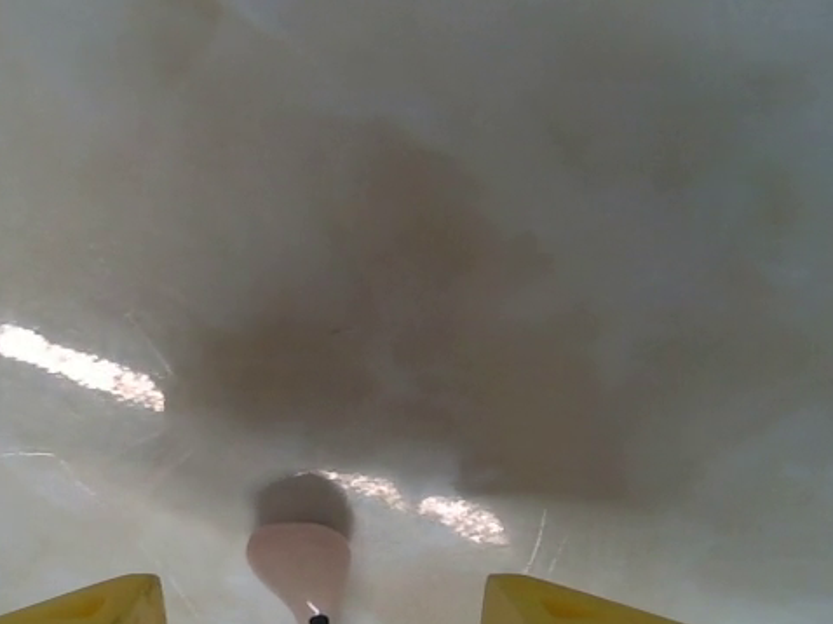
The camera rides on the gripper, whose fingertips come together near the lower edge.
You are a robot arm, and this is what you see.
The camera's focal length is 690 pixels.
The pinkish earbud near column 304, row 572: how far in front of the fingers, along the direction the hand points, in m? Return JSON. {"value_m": 0.013}
